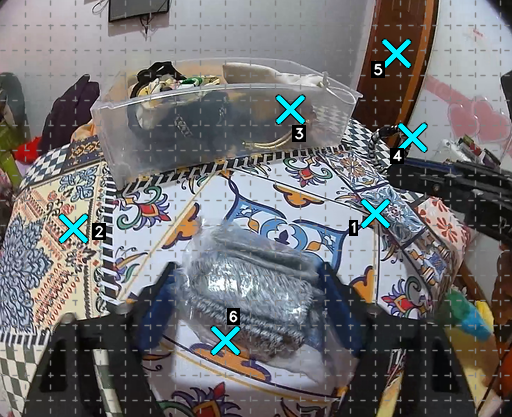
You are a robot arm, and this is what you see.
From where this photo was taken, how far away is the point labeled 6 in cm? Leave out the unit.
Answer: 9.2
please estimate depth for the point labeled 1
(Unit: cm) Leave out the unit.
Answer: 17.5
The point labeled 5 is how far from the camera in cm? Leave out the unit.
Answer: 129.4
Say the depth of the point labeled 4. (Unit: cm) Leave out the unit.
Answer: 106.1
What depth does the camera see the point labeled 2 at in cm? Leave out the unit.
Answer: 12.8
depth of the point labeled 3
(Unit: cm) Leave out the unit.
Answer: 18.0
